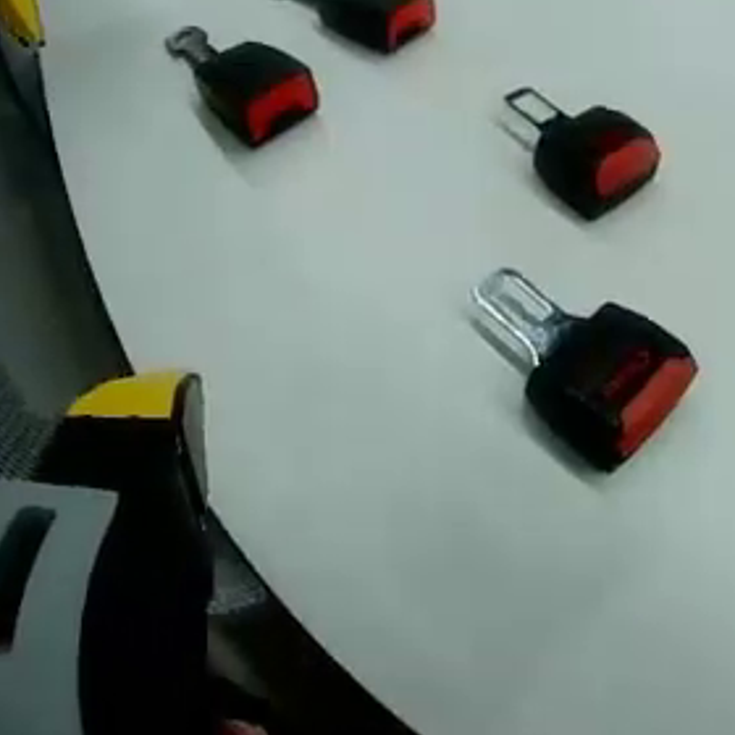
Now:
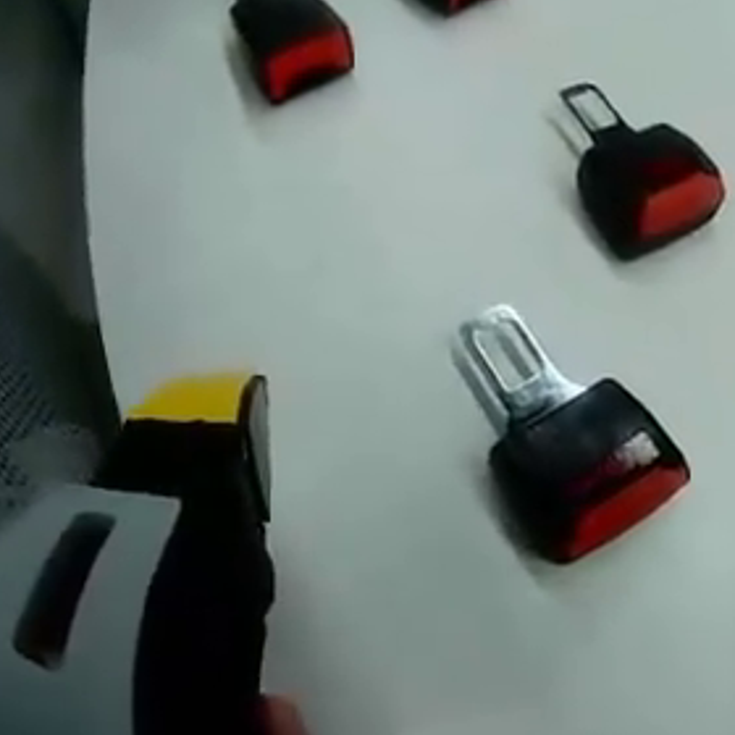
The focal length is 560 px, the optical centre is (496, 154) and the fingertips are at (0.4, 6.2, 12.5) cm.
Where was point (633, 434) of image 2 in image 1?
[643, 336]
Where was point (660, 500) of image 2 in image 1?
[679, 392]
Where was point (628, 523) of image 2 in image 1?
[659, 419]
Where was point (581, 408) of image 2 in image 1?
[596, 330]
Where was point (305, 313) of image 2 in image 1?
[325, 311]
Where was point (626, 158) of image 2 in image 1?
[572, 139]
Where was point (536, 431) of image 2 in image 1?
[564, 357]
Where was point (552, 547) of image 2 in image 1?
[599, 454]
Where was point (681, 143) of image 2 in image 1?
[616, 118]
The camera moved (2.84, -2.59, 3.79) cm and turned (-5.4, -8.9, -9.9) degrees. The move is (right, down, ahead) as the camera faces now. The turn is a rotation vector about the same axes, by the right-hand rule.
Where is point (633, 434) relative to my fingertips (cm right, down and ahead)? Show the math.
In image 1: (643, 336)
Lens distortion: too large to triangulate
Depth by eye ≈ 14.6 cm
Right of the camera ≈ 4.0 cm
Down from the camera ≈ 8.2 cm
Offset = (right, down, depth) − fingertips = (4.0, 8.2, 14.6) − (0.4, 6.2, 12.5) = (3.6, 2.0, 2.1) cm
Would the fingertips close on that exact spot? no
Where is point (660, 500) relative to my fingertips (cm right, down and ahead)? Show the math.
In image 1: (679, 392)
Lens distortion: too large to triangulate
Depth by eye ≈ 14.3 cm
Right of the camera ≈ 5.0 cm
Down from the camera ≈ 10.7 cm
Offset = (right, down, depth) − fingertips = (5.0, 10.7, 14.3) − (0.4, 6.2, 12.5) = (4.6, 4.5, 1.8) cm
Would the fingertips close on that exact spot? no
